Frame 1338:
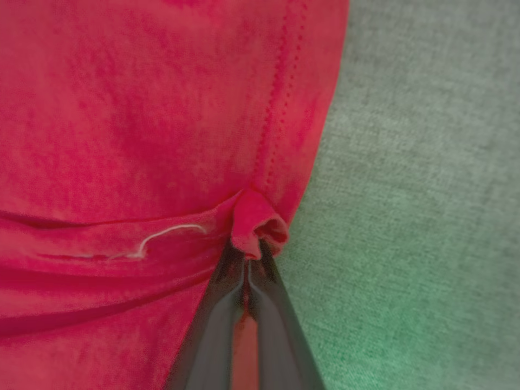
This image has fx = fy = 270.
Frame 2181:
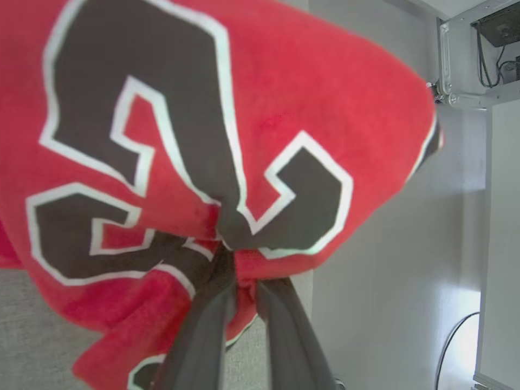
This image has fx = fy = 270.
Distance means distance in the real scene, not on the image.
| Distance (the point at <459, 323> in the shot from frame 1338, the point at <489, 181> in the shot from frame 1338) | 4.6cm |
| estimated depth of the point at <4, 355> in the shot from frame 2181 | 11.1cm |
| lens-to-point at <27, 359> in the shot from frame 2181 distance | 11.6cm |
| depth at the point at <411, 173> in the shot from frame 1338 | 8.0cm |
